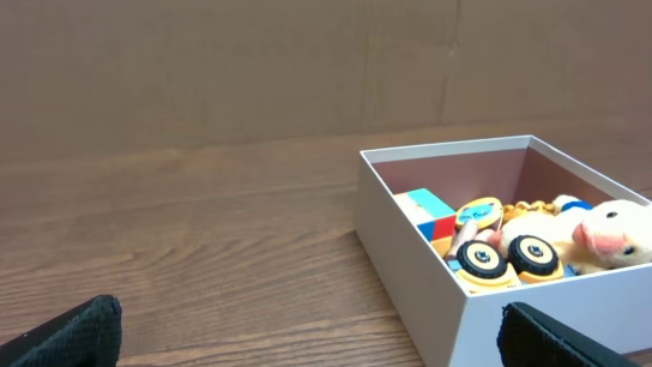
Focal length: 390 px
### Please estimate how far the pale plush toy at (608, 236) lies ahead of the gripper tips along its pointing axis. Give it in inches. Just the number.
6.0

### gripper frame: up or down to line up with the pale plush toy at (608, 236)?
down

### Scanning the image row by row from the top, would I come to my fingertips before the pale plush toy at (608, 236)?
no

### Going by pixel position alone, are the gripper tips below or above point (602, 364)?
above

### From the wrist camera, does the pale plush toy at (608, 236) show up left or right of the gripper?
right

